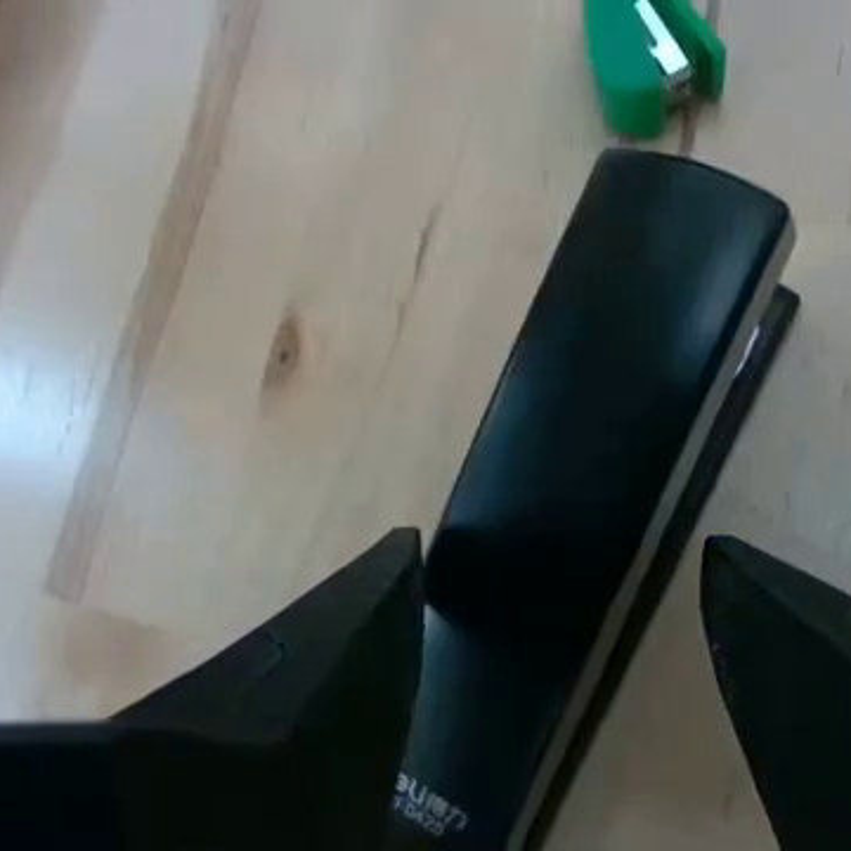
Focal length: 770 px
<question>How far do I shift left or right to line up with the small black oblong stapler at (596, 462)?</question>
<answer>0.5cm right</answer>
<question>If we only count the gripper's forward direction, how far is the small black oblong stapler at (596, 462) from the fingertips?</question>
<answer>0.7cm</answer>
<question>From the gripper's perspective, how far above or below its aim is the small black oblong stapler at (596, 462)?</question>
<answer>1.3cm up</answer>
